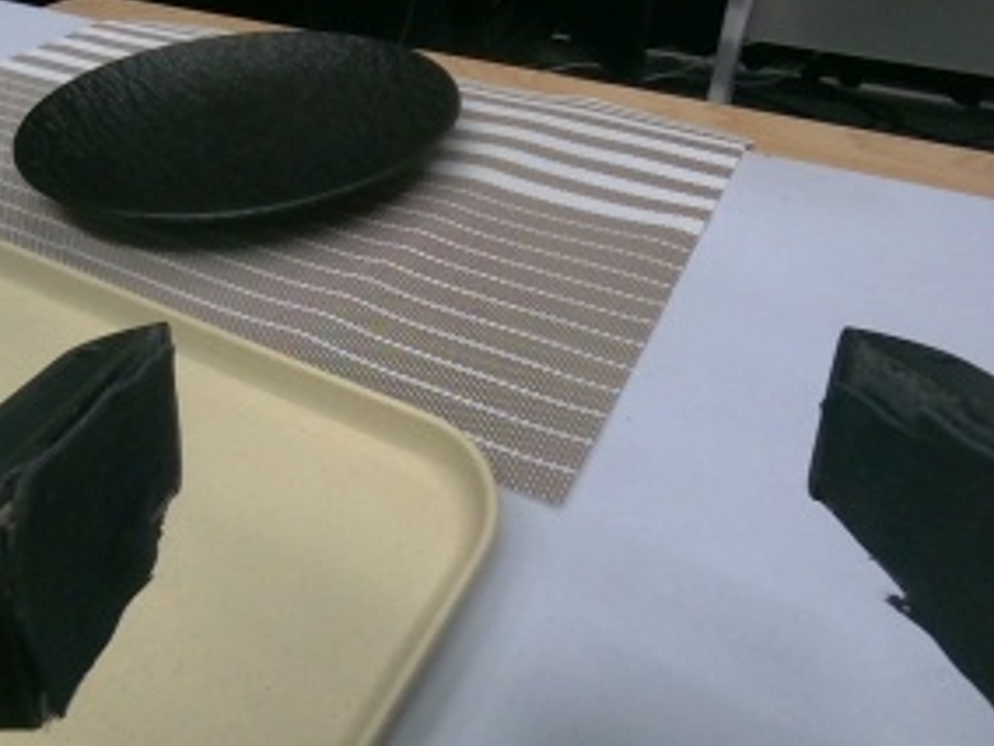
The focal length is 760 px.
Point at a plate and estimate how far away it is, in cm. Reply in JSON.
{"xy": [236, 124], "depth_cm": 38.4}
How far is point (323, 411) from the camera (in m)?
0.231
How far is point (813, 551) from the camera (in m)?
0.194
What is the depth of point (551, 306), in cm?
27.5
